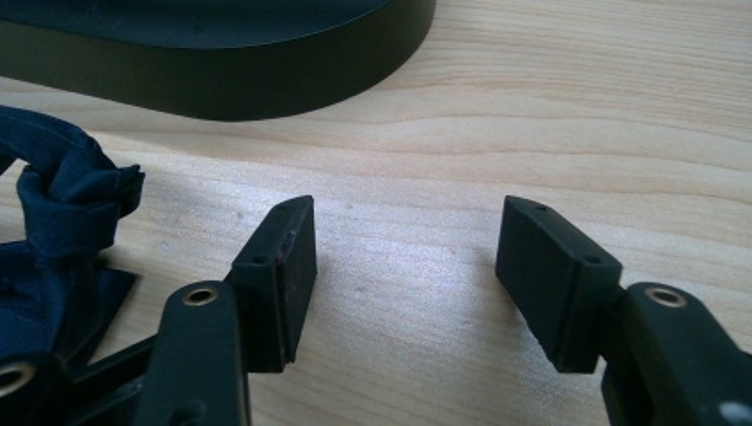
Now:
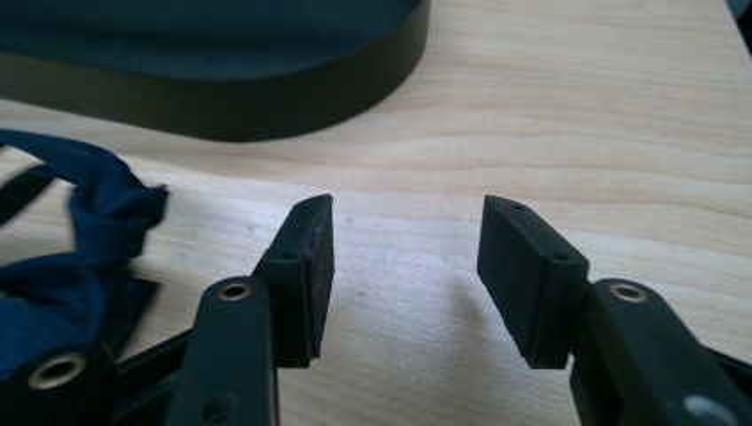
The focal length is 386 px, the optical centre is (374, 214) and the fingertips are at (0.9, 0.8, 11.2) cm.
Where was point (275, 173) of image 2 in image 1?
[268, 154]
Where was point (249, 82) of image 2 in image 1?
[238, 51]
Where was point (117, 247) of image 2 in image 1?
[80, 237]
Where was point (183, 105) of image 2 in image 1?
[165, 77]
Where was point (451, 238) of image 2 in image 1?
[460, 229]
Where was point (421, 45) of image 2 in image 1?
[428, 17]
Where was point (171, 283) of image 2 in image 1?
[150, 274]
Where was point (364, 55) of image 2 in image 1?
[367, 25]
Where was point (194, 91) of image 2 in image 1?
[176, 61]
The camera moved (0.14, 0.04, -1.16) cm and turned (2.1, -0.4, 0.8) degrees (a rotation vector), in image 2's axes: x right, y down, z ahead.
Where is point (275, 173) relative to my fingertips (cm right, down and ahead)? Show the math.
Same point in image 1: (268, 154)
Lens distortion: small
Without the rotation = (268, 154) rotated by (-2.1, 0.4, -0.8) degrees = (271, 170)
Shift in x = 271 − 275 = -4 px, too small to triangulate
Estimated depth ≈ 14.1 cm
Right of the camera = (x − centre x) × depth ÷ focal length = (275 − 374) × 14.1 ÷ 386 = -3.6 cm
Down from the camera = (y − centre y) × depth ÷ focal length = (173 − 214) × 14.1 ÷ 386 = -1.5 cm
From the fingertips = (right, down, depth) − fingertips = (-3.6, -1.5, 14.1) − (0.9, 0.8, 11.2) = (-4.5, -2.3, 2.9) cm
Between the fingers? no
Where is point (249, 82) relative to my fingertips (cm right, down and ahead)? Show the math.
Same point in image 1: (238, 51)
Lens distortion: small, but the parallax is too slight for a reliable depth
Estimated depth ≈ 12.4 cm
Right of the camera = (x − centre x) × depth ÷ focal length = (249 − 374) × 12.4 ÷ 386 = -4.0 cm
Down from the camera = (y − centre y) × depth ÷ focal length = (82 − 214) × 12.4 ÷ 386 = -4.2 cm
From the fingertips = (right, down, depth) − fingertips = (-4.0, -4.2, 12.4) − (0.9, 0.8, 11.2) = (-4.9, -5.0, 1.2) cm
Between the fingers? no
